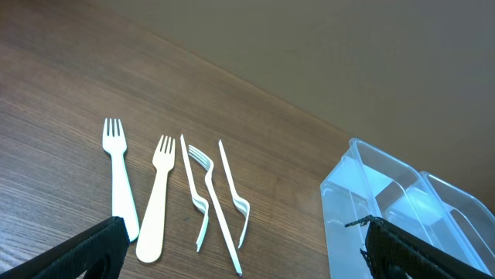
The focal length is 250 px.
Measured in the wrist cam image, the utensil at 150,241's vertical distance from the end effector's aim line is 11.5 centimeters down.
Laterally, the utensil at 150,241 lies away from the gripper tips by 9.1 centimeters to the left.
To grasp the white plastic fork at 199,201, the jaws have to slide left.
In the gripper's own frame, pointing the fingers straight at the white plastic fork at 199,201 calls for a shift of 5.5 centimeters to the left and 11.8 centimeters down.
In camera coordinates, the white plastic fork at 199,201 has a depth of 28.8 centimeters.
